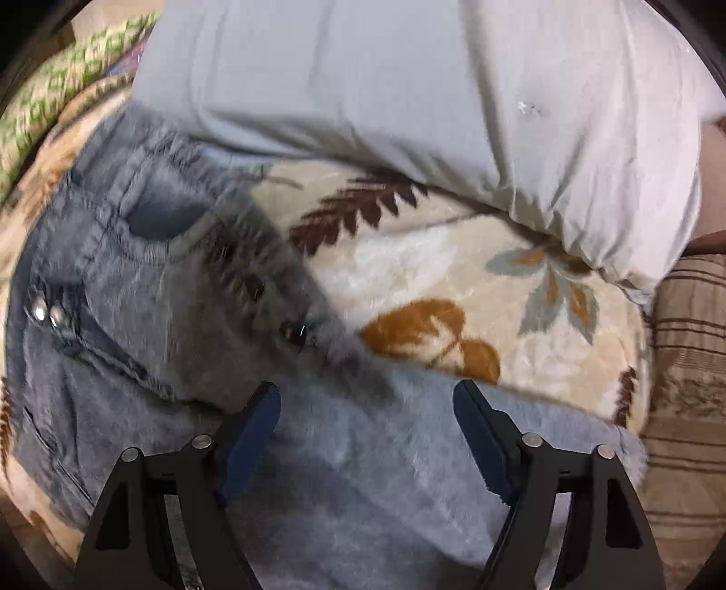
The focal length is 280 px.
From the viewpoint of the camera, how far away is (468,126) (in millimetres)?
163

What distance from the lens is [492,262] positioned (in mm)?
261

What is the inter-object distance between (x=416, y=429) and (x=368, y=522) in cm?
9.0

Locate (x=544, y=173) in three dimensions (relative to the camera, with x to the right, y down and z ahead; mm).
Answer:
(141, -103, 170)

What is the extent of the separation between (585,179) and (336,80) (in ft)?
0.69

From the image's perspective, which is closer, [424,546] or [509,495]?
[509,495]

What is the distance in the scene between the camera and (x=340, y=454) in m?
0.18

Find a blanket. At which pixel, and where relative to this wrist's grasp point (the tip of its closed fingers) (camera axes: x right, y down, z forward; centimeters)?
(409, 272), offset (4.1, -6.4, 11.9)

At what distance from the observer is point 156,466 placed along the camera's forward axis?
5.7 centimetres

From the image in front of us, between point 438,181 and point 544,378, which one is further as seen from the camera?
point 544,378

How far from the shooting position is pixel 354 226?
24.6 centimetres

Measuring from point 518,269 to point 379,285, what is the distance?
15.3cm

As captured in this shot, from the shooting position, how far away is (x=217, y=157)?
19.9 centimetres

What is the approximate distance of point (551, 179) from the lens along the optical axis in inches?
6.75

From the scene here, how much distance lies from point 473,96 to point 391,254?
153mm

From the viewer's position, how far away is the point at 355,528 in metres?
0.18

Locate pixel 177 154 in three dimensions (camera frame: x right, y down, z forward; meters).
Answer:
(-0.167, -0.136, 0.188)

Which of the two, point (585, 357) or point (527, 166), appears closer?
point (527, 166)

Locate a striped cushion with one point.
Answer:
[690,363]
